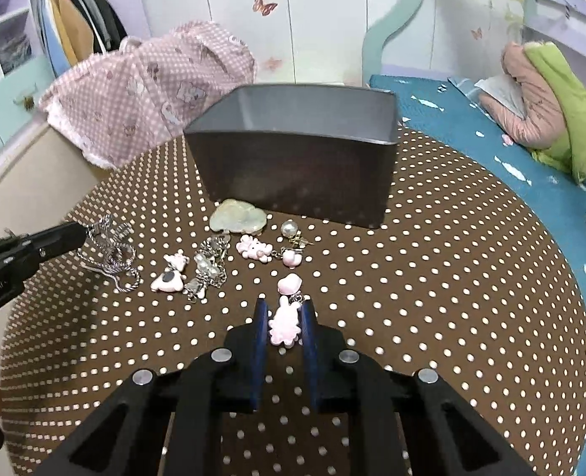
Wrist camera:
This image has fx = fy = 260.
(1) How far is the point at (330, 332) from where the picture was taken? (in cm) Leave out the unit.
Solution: 9.4
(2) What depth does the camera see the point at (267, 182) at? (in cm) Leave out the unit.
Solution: 17.4
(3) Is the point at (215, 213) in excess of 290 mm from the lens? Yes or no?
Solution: No.
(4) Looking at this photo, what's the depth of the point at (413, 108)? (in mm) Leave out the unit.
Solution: 909
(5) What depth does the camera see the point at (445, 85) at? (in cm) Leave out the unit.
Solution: 110.4
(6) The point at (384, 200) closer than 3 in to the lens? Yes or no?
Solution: No.
